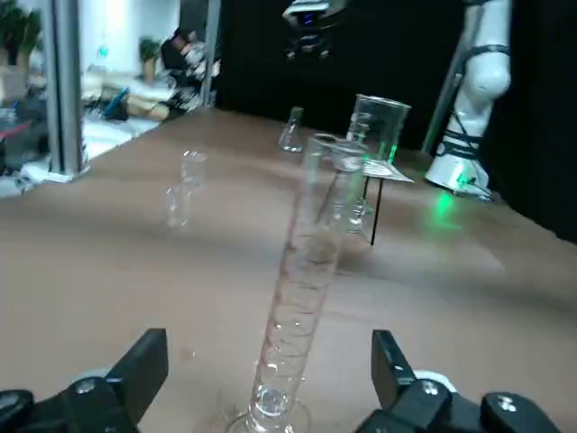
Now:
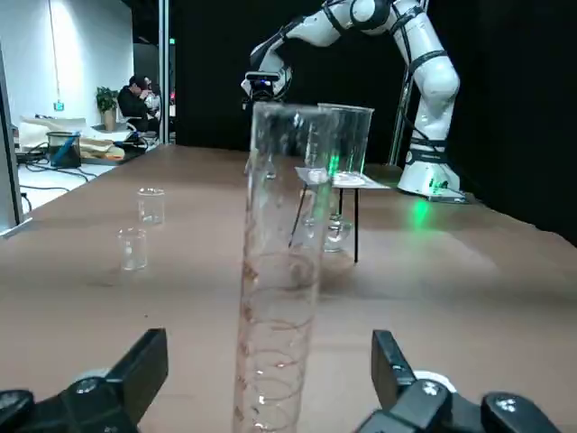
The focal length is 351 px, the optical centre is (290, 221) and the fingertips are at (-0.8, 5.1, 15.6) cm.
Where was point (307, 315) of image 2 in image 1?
[324, 286]
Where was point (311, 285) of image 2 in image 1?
[330, 262]
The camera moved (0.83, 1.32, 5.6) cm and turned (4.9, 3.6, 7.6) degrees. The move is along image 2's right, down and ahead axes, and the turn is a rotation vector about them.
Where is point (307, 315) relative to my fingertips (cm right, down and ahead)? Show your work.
Match in image 1: (324, 286)
Lens distortion: small
Corrected for the turn = (324, 286) rotated by (-4.9, -3.6, -7.6) degrees = (313, 313)
Parallax in x = 313 - 307 = 6 px, too small to triangulate
Depth ~ 14.1 cm
Right of the camera = (x - centre x) * depth / focal length = (307 - 290) * 14.1 / 351 = 0.7 cm
Down from the camera = (y - centre y) * depth / focal length = (315 - 221) * 14.1 / 351 = 3.8 cm
From the fingertips = (right, down, depth) - fingertips = (0.7, 3.8, 14.1) - (-0.8, 5.1, 15.6) = (1.5, -1.3, -1.5) cm
Would the fingertips close on that exact spot? maybe
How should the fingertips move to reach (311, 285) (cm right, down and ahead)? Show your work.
Match in image 1: (330, 262)
Lens distortion: small
Corrected for the turn = (330, 262) rotated by (-4.9, -3.6, -7.6) degrees = (315, 288)
Parallax in x = 315 - 311 = 4 px, too small to triangulate
Depth ~ 13.7 cm
Right of the camera = (x - centre x) * depth / focal length = (311 - 290) * 13.7 / 351 = 0.8 cm
Down from the camera = (y - centre y) * depth / focal length = (285 - 221) * 13.7 / 351 = 2.5 cm
From the fingertips = (right, down, depth) - fingertips = (0.8, 2.5, 13.7) - (-0.8, 5.1, 15.6) = (1.6, -2.6, -1.9) cm
Would the fingertips close on that exact spot? no
